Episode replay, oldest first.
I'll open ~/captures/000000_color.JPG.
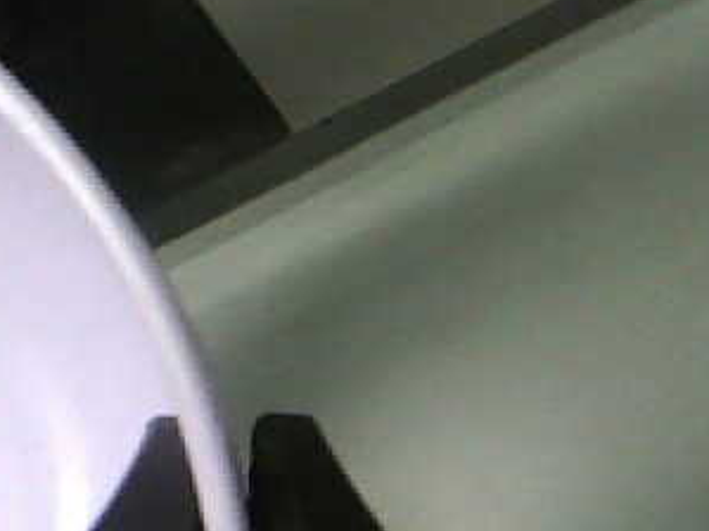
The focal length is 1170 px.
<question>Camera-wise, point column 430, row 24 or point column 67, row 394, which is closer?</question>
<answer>point column 67, row 394</answer>
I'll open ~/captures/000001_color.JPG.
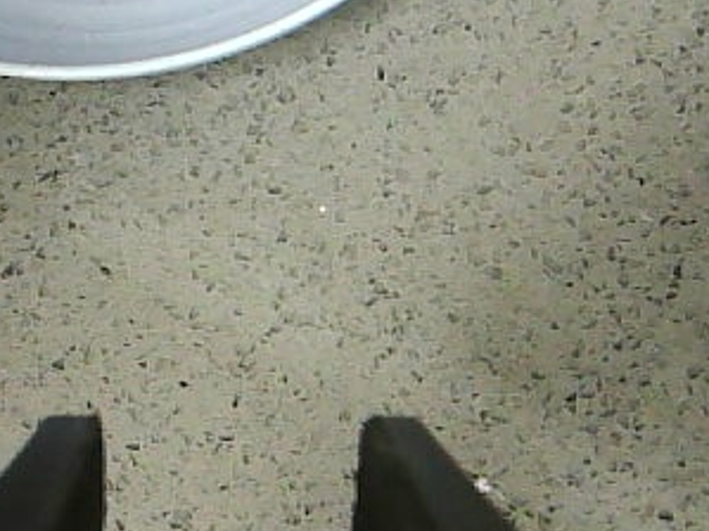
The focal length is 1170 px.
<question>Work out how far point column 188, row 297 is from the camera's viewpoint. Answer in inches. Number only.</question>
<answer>10.6</answer>
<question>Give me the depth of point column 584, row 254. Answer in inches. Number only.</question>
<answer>10.8</answer>
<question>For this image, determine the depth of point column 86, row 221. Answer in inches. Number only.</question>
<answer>10.8</answer>
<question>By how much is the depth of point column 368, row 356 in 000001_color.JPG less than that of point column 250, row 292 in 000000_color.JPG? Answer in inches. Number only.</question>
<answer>36.8</answer>
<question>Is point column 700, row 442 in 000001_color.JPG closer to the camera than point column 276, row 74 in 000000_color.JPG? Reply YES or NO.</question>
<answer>YES</answer>
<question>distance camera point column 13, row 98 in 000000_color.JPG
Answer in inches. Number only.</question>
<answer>4.2</answer>
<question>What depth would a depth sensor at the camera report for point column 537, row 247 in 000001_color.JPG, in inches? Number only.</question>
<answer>10.8</answer>
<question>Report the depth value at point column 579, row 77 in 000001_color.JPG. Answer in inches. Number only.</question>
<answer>11.2</answer>
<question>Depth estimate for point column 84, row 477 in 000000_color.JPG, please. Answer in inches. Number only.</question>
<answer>5.7</answer>
